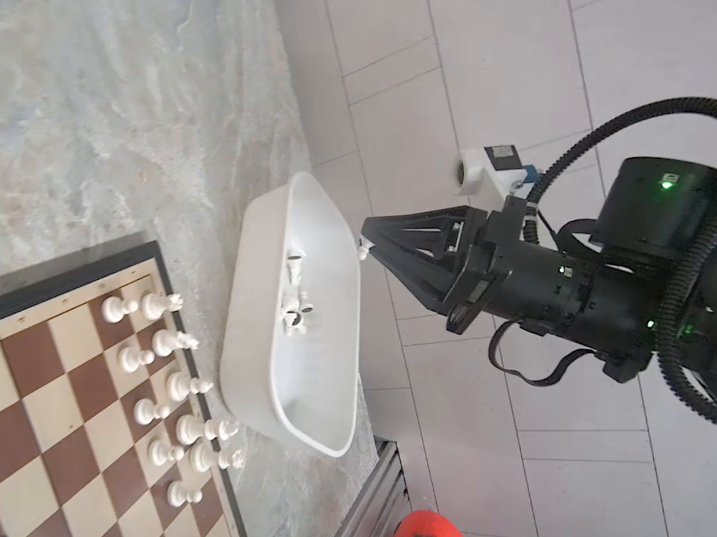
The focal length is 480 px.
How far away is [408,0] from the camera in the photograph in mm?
675

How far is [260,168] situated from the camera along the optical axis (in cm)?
53.5

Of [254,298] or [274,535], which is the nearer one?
[254,298]

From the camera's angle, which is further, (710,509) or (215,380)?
(710,509)

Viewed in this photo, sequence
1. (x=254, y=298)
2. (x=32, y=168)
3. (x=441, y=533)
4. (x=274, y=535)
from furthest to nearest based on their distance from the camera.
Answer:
(x=441, y=533) > (x=274, y=535) > (x=254, y=298) > (x=32, y=168)

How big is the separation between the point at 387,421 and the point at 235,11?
1.934 ft

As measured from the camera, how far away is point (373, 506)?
0.657m

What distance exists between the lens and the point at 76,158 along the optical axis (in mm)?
293

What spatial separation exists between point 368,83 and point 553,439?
50.9 centimetres

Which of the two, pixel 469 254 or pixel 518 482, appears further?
pixel 518 482

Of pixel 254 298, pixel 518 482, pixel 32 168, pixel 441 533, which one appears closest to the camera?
pixel 32 168

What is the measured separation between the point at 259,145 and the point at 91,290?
12.39 inches

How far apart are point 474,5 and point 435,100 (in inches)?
4.14

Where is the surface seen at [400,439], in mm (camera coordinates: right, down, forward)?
(55, 252, 789)

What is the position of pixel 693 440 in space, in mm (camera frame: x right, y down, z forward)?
(360, 186, 682)

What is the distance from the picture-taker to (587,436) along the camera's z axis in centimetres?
71.3

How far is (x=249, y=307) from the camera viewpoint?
0.412 m

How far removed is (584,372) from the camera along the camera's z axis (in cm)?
70.1

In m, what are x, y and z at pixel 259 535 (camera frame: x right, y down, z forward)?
(-0.090, 0.229, 0.421)

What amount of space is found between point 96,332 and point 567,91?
58.9 cm

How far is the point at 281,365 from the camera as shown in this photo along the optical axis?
50.5cm

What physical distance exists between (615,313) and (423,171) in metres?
0.356

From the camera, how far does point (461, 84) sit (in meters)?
0.679
